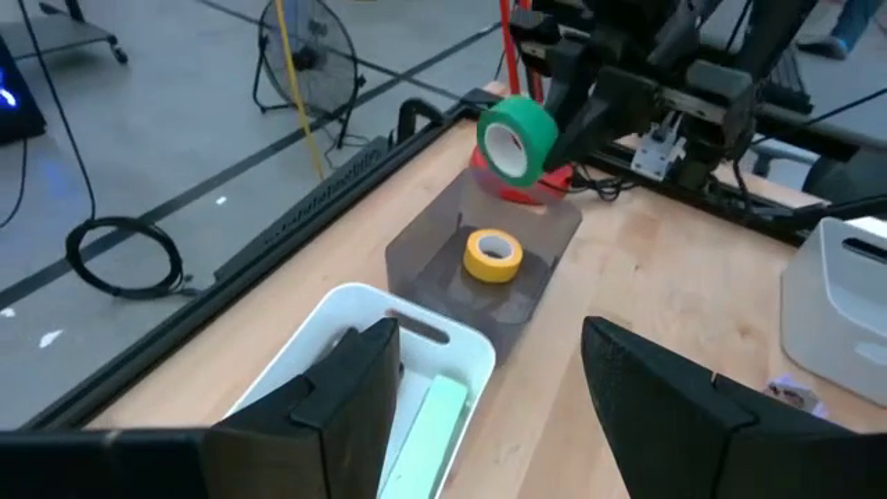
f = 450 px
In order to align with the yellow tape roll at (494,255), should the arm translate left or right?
Right!

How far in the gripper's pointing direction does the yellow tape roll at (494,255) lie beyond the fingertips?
Around 370 millimetres forward.

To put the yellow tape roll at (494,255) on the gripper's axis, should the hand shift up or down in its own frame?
Shift down.

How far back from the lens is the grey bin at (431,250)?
493 millimetres.

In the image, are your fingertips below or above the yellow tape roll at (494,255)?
The fingertips appear below the yellow tape roll at (494,255) in the image.

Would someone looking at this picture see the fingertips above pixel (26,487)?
Yes.

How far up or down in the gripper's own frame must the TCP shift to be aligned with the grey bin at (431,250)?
It's 109 millimetres down in the gripper's frame.

